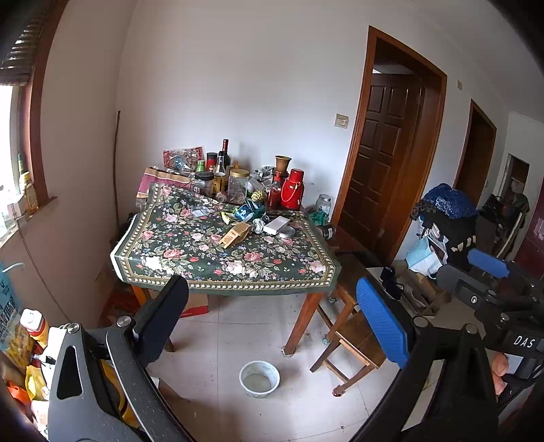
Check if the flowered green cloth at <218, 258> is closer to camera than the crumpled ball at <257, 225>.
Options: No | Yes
Yes
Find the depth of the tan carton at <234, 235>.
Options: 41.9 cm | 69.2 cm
69.2 cm
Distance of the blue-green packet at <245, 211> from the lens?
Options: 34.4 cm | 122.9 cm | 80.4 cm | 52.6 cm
80.4 cm
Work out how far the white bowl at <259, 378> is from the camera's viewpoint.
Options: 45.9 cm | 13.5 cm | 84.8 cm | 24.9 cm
84.8 cm
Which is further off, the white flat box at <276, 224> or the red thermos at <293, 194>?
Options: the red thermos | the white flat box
the red thermos
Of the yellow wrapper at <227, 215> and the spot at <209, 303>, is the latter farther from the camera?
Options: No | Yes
Yes
